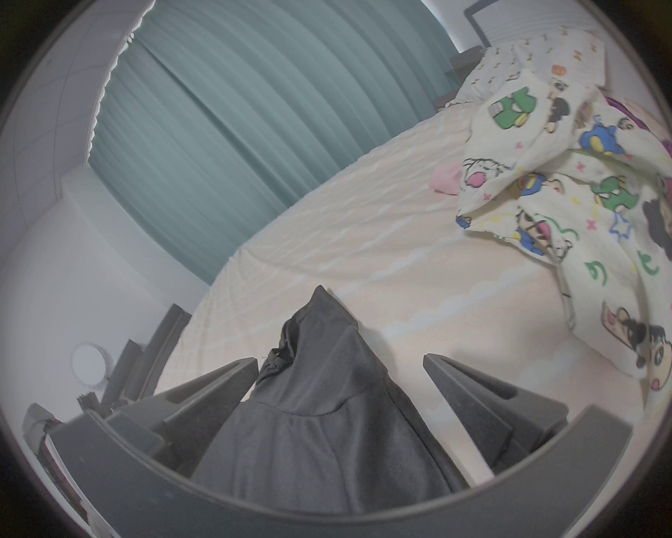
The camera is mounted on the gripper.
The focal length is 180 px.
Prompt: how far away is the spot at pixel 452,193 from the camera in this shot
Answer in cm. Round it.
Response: 22 cm.

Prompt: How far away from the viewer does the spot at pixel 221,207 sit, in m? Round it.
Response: 1.40 m.

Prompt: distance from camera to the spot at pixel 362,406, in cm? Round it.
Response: 10 cm.

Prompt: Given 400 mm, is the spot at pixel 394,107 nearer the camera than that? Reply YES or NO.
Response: NO.

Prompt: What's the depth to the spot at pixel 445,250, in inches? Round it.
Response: 7 in.

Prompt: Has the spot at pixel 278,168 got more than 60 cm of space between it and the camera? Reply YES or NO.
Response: YES.

